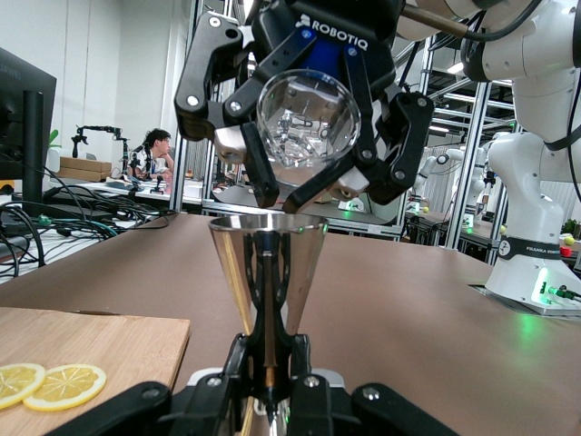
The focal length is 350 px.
sensor-to-pixel (x=211, y=74) distance: 8.1 inches.
direct distance pixel (x=211, y=74)–the monitor located at (x=24, y=128): 35.8 inches.
more distant: the monitor located at (x=24, y=128) or the metal jigger located at (x=267, y=272): The monitor.
sensor-to-pixel (x=17, y=169) distance: 36.9 inches.
